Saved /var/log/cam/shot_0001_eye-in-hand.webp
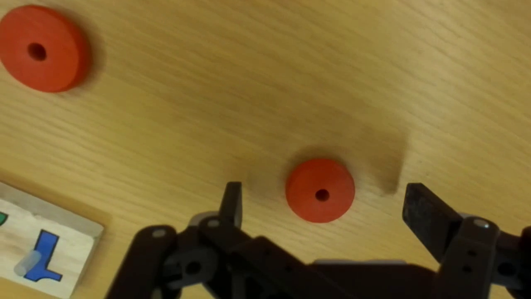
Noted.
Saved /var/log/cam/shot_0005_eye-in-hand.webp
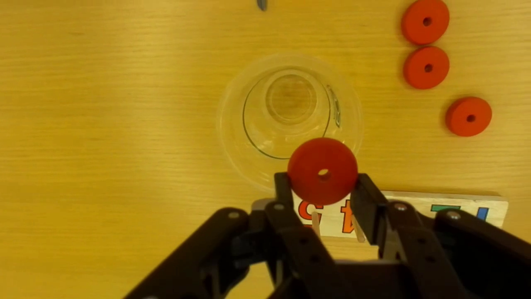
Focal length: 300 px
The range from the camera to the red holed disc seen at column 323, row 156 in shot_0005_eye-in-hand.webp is 162 millimeters.
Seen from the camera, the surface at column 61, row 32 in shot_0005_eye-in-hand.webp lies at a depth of 291 millimeters.
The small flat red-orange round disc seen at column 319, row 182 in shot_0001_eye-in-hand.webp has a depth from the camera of 159 millimeters.
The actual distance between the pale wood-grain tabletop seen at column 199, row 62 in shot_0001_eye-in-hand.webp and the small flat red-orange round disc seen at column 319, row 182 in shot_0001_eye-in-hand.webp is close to 85 millimeters.
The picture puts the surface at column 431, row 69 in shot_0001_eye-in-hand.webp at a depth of 146 millimeters.
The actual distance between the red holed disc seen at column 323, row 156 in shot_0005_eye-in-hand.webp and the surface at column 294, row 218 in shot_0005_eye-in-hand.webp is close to 54 millimeters.
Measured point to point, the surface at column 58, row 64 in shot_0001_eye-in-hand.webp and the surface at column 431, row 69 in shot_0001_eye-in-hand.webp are 173 millimeters apart.
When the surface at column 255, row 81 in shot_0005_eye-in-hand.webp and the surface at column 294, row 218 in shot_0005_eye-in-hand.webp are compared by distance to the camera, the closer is the surface at column 294, row 218 in shot_0005_eye-in-hand.webp.
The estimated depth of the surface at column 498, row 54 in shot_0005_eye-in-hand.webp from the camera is 267 millimeters.
